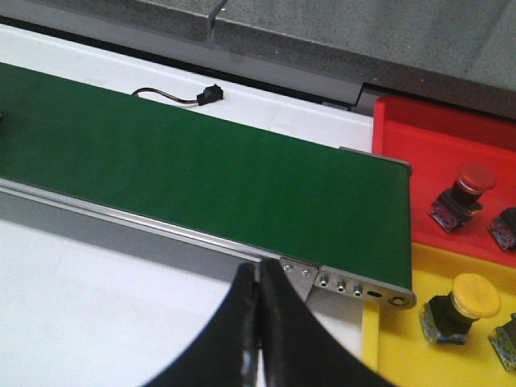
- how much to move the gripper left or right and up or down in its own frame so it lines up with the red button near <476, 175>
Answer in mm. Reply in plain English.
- In the gripper's frame, pointing the fingers straight at the red button near <476, 175> calls for a shift of 220 mm right and 64 mm down.
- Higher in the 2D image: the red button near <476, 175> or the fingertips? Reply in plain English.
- The red button near <476, 175> is higher in the 2D image.
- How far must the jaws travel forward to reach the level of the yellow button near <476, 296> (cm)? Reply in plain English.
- Measured along the approach axis, the fingertips are short of the yellow button near <476, 296> by 16.9 cm.
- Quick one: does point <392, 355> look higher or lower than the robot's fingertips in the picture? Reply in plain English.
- Point <392, 355> is lower in the picture.
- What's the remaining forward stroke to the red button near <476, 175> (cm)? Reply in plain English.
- The approach depth from the fingertips to the red button near <476, 175> is about 29.0 cm.
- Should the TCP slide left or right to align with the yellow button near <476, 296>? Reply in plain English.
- To grasp the yellow button near <476, 296>, the jaws have to slide right.
